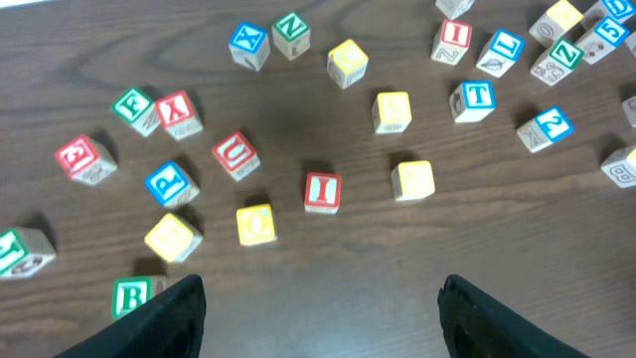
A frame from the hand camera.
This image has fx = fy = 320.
1. If the image were flipped vertically, which would be further left, the yellow-faced cube located at (254, 218) or the wooden cube located at (84, 159)?
the wooden cube
2. Someone told to hand over the right one of the wooden cube located at (84, 159) and the yellow-faced cube located at (254, 218), as seen in this photo, gives the wooden cube located at (84, 159). Was that wrong?
yes
3. If the photo were a map with north at the top, would the yellow-faced cube located at (254, 218) be south of the wooden cube located at (84, 159)?
yes
4. Sweeping a ruler's edge top-to-bottom across the picture, which object does it meet first, the green-marked cube located at (290, 29) or the yellow-faced cube located at (254, 218)?
the green-marked cube
